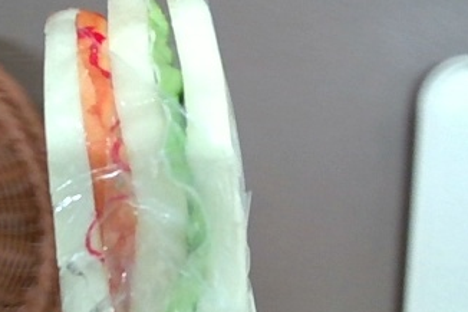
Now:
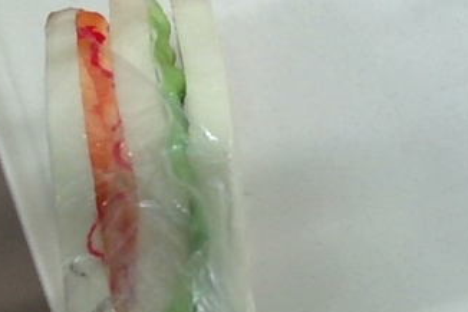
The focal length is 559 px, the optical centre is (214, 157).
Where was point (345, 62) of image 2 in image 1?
out of view
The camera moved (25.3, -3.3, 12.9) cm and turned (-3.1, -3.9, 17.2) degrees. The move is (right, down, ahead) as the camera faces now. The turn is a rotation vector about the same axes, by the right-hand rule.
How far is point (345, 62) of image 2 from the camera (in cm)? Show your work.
Same point in image 1: out of view, so can't triangulate
Estimated depth ~ 23.1 cm
